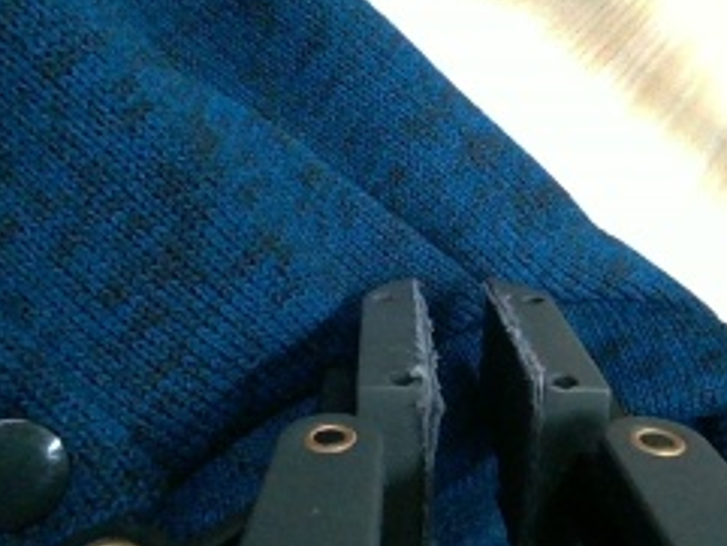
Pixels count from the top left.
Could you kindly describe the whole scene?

A close-up view shows blue knitted fabric with darker patches, folded and creased across most of the frame. Two dark gripper fingers with worn inner edges and brass-coloured ringed holes reach in from the bottom, and a shiny dark round object sits at the lower left. A brightly lit, pale surface shows in the upper right.

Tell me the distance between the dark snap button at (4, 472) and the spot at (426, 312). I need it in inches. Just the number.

2.3

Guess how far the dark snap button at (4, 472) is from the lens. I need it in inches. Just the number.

3.1

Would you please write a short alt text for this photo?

A dark two-fingered gripper reaches toward a piece of knitted fabric near a bright surface.

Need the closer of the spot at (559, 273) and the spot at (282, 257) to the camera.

spot at (282, 257)

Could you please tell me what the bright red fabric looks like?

The fabric is actually blue, with dark flecks.

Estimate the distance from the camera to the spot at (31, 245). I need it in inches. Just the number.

3.5

